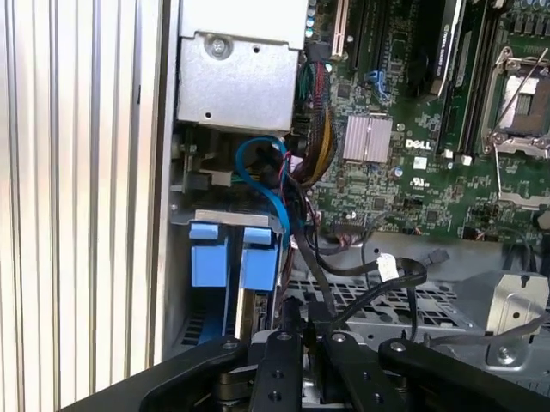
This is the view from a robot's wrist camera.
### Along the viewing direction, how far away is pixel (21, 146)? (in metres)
Roughly 0.339m.

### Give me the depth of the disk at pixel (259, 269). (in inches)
Approximately 8.3in.

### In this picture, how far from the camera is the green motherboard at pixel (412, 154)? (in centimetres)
It's roughly 33.8cm from the lens.

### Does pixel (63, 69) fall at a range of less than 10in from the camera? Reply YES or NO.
NO

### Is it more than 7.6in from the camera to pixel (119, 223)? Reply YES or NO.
YES

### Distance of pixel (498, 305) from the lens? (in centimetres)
28.3cm.

